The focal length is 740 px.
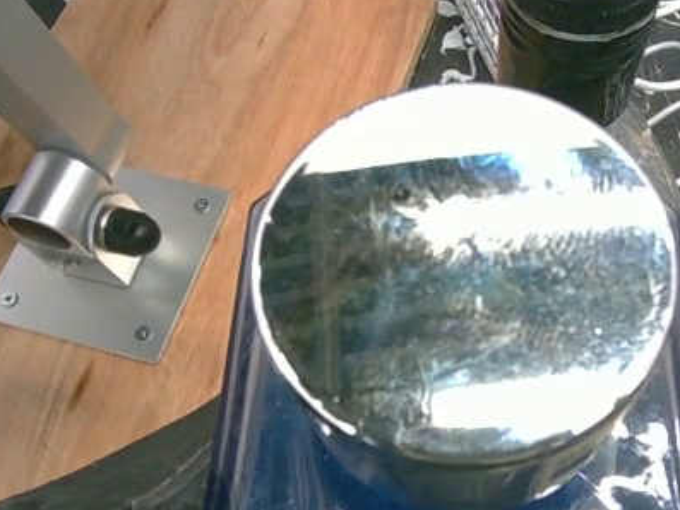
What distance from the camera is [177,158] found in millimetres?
436

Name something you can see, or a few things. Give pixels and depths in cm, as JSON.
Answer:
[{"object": "silver cap", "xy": [482, 296], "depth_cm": 6.9}, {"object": "metal bracket", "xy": [79, 219], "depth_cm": 35.8}]

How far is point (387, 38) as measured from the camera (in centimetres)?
45.3

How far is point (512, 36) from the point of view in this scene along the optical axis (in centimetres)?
13.7

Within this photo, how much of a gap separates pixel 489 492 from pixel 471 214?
2.7 centimetres

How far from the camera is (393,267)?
0.072 m

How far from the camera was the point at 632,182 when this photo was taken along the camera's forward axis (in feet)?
0.234

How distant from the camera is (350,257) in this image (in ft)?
0.239

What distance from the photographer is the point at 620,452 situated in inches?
3.05

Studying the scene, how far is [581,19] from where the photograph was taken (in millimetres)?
122

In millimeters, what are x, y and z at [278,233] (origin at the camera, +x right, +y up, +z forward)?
(-6, 2, 76)

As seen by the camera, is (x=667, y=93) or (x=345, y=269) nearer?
(x=345, y=269)

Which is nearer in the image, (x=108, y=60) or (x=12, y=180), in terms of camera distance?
(x=12, y=180)

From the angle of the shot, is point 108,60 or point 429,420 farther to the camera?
point 108,60

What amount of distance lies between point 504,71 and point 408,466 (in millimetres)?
106

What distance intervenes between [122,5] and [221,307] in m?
0.222

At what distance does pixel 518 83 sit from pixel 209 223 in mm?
285

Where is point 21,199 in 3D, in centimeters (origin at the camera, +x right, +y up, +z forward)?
(-13.6, 2.4, 35.3)
